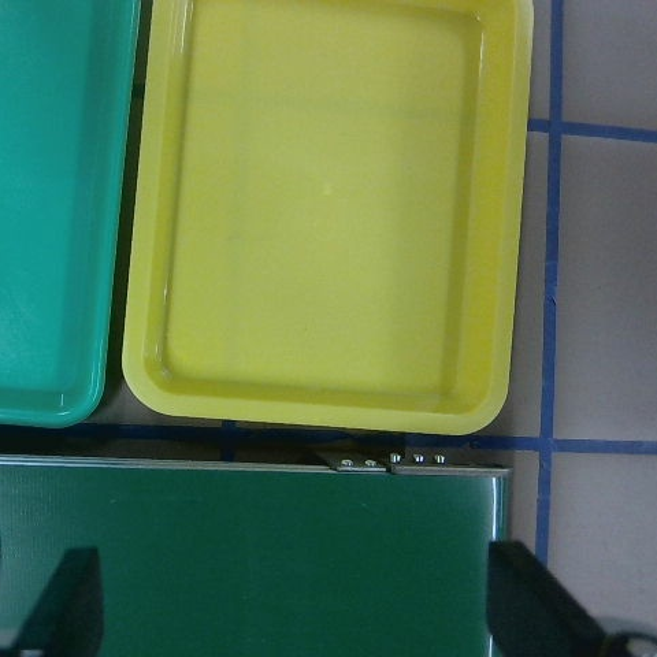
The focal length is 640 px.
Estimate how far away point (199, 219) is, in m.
0.444
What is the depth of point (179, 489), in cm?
37.6
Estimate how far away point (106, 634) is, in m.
0.372
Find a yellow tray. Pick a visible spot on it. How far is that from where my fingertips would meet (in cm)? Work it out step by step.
Where the fingertips would meet: pixel (289, 557), depth ≈ 16.0 cm
Yellow tray: pixel (326, 233), depth ≈ 45.4 cm
Forward = object depth - fingertip depth = 45.4 - 16.0 = 29.4 cm
Right of the fingertips ≈ 4.8 cm
Down from the fingertips ≈ -12.6 cm
Total distance = sqrt(forward^2 + right^2 + down^2) = sqrt(29.4^2 + 4.8^2 + (-12.6)^2) = 32.3 cm
